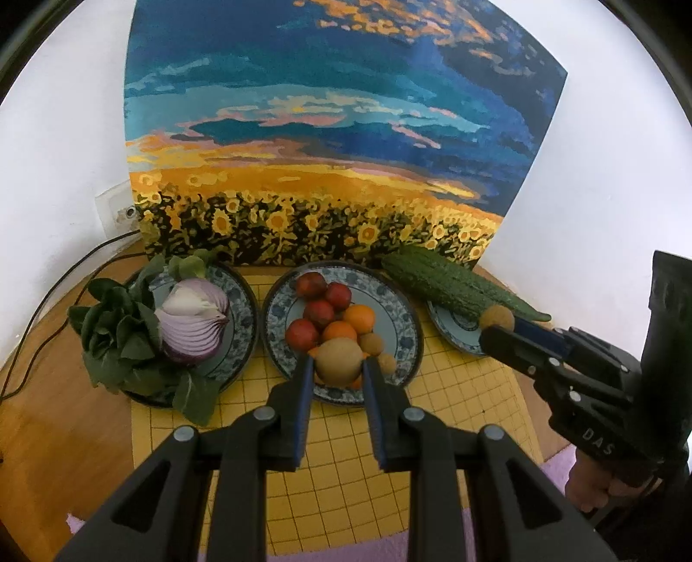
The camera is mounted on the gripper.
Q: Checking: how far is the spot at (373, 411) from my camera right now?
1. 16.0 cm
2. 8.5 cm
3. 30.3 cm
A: 2
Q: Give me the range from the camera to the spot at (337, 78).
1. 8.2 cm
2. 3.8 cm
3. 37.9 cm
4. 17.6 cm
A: 4
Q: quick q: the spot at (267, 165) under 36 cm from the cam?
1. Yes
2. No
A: 1
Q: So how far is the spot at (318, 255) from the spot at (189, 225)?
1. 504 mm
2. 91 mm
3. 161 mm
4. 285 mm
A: 3
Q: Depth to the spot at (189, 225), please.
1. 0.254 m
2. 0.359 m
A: 1
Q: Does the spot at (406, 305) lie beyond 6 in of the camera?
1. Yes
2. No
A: 1
